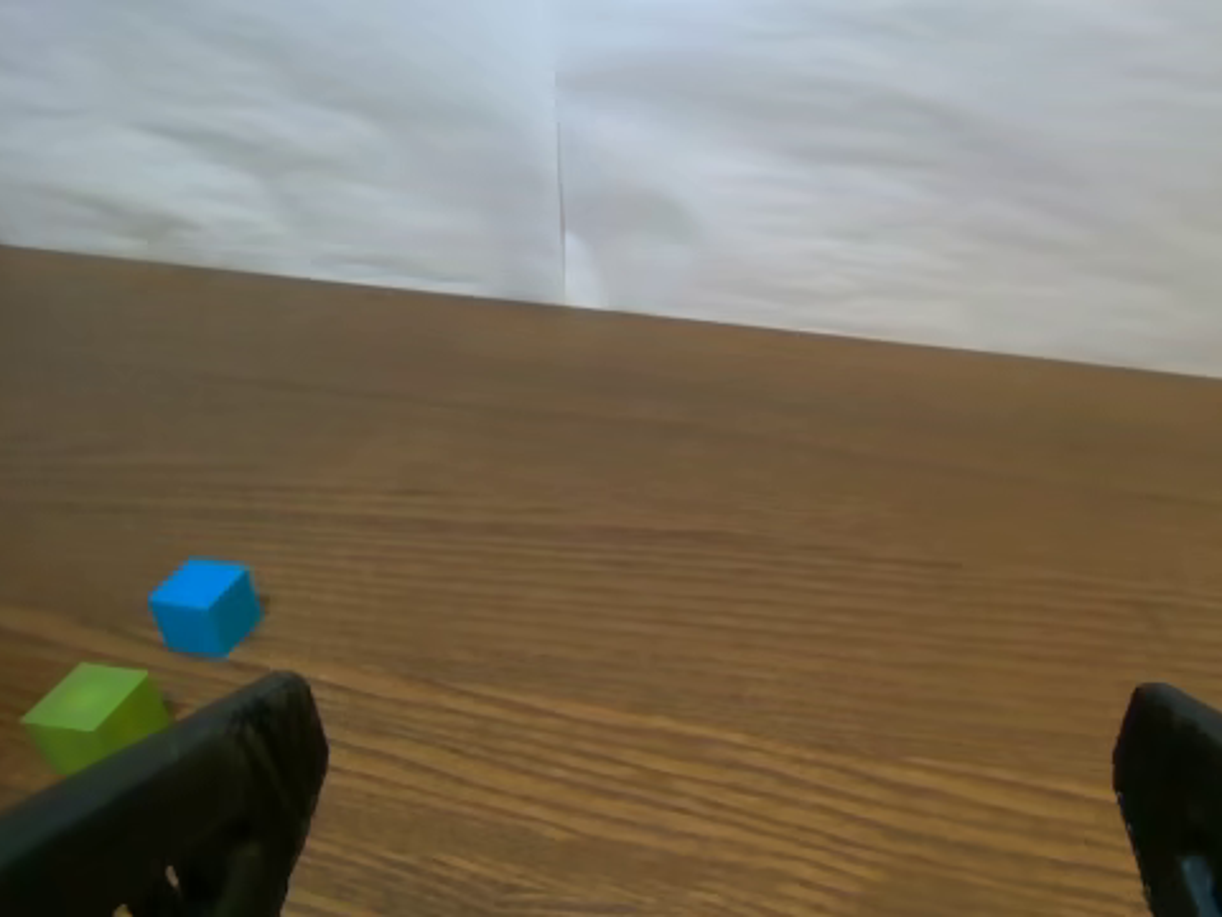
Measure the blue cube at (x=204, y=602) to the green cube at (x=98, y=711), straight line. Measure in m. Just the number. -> 0.058
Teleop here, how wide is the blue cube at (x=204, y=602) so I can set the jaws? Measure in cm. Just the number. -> 4.1
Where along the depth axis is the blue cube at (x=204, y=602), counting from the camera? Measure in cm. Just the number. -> 32.2
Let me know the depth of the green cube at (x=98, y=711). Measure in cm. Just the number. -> 27.1
